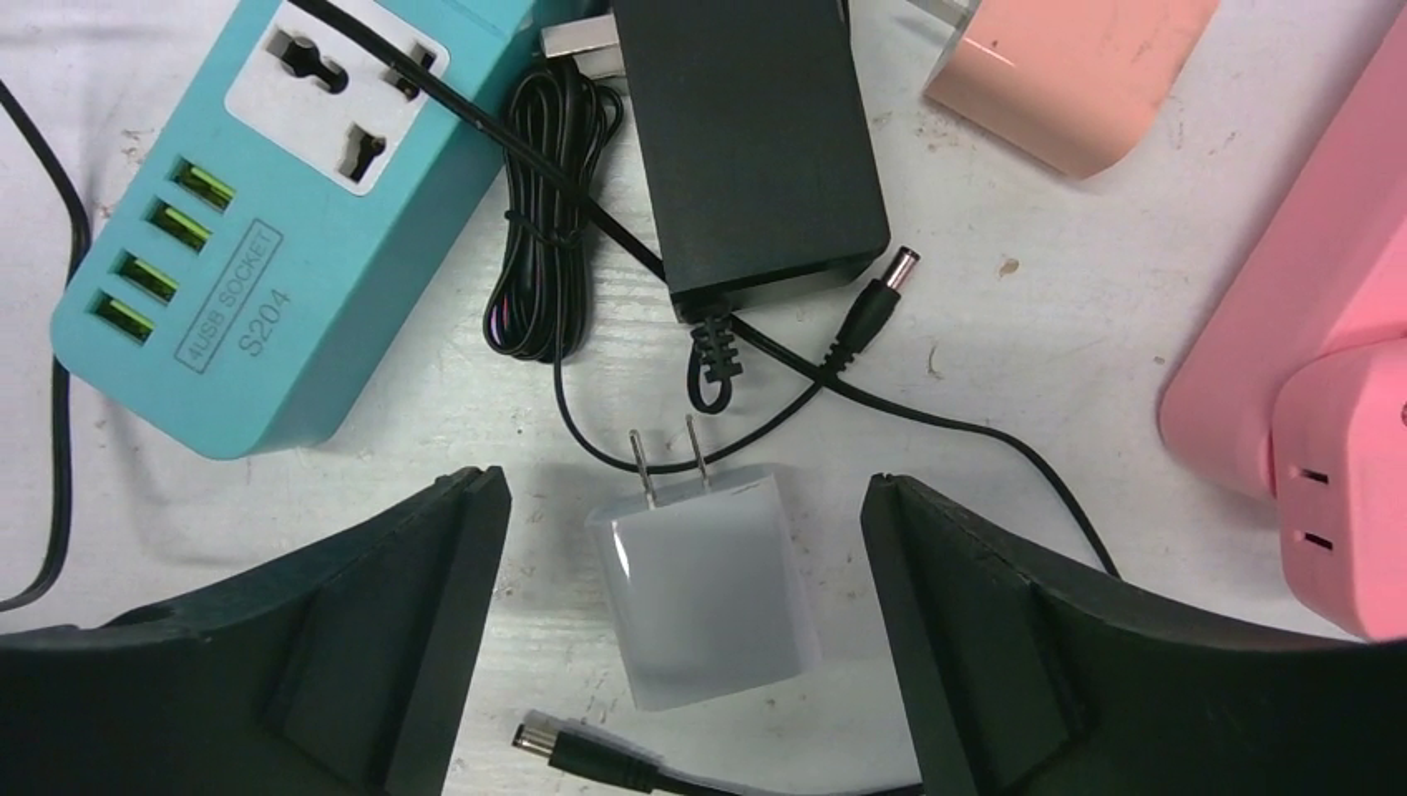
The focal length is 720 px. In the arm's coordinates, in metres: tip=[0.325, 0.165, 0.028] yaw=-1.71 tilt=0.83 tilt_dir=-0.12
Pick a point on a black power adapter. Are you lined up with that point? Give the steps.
Black power adapter: pixel (754, 140)
Going straight down, the gripper lands at: (686, 471)
Offset right in the picture ≈ 0.014 m
Offset up in the picture ≈ 0.067 m
Picture right, in the arm's axes = (cos(yaw), sin(yaw)) = (cos(-1.71), sin(-1.71)) = (-0.139, -0.990)
Picture up, in the arm's axes = (-sin(yaw), cos(yaw)) = (0.990, -0.139)
Move = offset right × picture right + offset up × picture up = 0.014 × (-0.139, -0.990) + 0.067 × (0.990, -0.139) = (0.064, -0.023) m
New position = tip + move = (0.325, 0.165) + (0.064, -0.023) = (0.389, 0.142) m
Length of the move = √(0.064² + (-0.023)²) = 0.068 m
Lined up (within 0.02 m)? 0.068 ≥ 0.02, so no
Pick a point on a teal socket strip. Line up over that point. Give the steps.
Teal socket strip: pixel (267, 249)
Going straight down, the gripper lands at: (686, 471)
Offset right in the picture ≈ -0.081 m
Offset up in the picture ≈ 0.047 m
Picture right, in the arm's axes = (cos(yaw), sin(yaw)) = (cos(-1.71), sin(-1.71)) = (-0.139, -0.990)
Picture up, in the arm's axes = (-sin(yaw), cos(yaw)) = (0.990, -0.139)
Move = offset right × picture right + offset up × picture up = -0.081 × (-0.139, -0.990) + 0.047 × (0.990, -0.139) = (0.058, 0.074) m
New position = tip + move = (0.325, 0.165) + (0.058, 0.074) = (0.383, 0.239) m
Length of the move = √(0.058² + 0.074²) = 0.094 m
Already lined up (within 0.02 m)? 0.094 ≥ 0.02, so no
